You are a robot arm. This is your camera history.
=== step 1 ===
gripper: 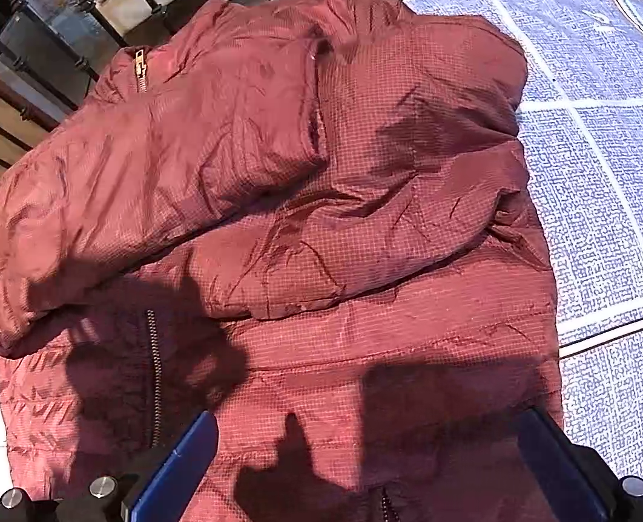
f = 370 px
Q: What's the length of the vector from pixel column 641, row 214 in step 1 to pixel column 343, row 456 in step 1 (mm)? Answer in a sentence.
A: Measured in 3D, the distance from pixel column 641, row 214 in step 1 to pixel column 343, row 456 in step 1 is 252 millimetres.
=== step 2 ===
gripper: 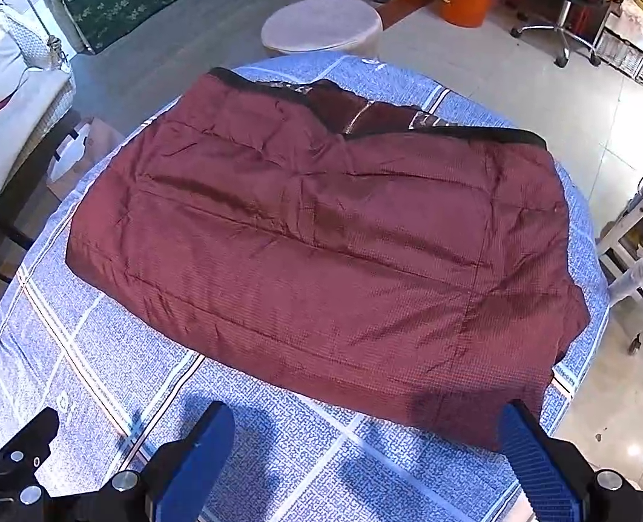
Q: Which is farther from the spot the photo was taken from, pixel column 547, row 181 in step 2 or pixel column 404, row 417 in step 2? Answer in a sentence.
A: Between pixel column 547, row 181 in step 2 and pixel column 404, row 417 in step 2, the more distant from the lens is pixel column 547, row 181 in step 2.
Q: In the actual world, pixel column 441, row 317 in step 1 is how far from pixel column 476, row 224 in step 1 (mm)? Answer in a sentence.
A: The direct distance between pixel column 441, row 317 in step 1 and pixel column 476, row 224 in step 1 works out to 53 millimetres.
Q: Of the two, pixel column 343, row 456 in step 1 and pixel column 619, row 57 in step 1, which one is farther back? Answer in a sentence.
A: As for pixel column 343, row 456 in step 1 and pixel column 619, row 57 in step 1, the farther away is pixel column 619, row 57 in step 1.
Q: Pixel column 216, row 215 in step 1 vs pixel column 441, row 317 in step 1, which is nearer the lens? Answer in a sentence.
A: Measured from the camera, the closer of pixel column 216, row 215 in step 1 and pixel column 441, row 317 in step 1 is pixel column 441, row 317 in step 1.
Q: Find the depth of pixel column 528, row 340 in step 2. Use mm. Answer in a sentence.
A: The z-distance from the camera to pixel column 528, row 340 in step 2 is 226 millimetres.
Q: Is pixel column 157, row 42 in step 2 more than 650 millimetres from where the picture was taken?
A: yes
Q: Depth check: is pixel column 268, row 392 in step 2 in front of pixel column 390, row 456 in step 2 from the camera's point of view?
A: no
